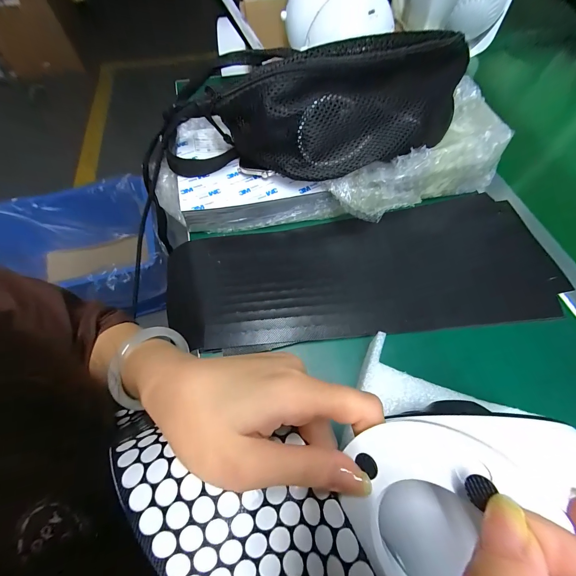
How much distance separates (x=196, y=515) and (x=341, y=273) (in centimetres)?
28.1

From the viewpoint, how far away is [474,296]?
316 mm

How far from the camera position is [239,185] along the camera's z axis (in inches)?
11.45

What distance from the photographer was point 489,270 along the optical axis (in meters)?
0.307

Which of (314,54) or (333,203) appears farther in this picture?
(333,203)

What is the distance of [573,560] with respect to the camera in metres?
0.067

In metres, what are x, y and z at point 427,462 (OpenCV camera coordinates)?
(0.052, 0.065, 0.103)

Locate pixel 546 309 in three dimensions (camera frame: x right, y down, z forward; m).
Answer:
(0.264, 0.022, 0.283)

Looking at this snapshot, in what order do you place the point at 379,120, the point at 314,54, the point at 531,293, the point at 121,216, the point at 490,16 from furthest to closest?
the point at 121,216, the point at 490,16, the point at 531,293, the point at 379,120, the point at 314,54

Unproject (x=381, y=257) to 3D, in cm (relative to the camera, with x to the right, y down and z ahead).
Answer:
(11.2, -3.6, 33.2)

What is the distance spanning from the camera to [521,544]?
2.76 inches

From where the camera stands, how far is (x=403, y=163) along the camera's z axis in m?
0.275

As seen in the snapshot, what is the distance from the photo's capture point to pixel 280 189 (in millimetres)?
289

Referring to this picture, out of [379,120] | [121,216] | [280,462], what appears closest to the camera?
[280,462]

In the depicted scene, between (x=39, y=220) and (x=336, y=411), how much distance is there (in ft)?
4.335

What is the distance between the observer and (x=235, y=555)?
122mm

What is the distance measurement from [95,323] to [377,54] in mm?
335

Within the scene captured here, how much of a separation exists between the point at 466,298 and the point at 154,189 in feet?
1.267

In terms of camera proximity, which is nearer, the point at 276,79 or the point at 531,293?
the point at 276,79

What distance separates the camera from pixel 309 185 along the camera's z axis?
11.40 inches

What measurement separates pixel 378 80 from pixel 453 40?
4.10 inches

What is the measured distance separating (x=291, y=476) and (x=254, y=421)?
27 millimetres
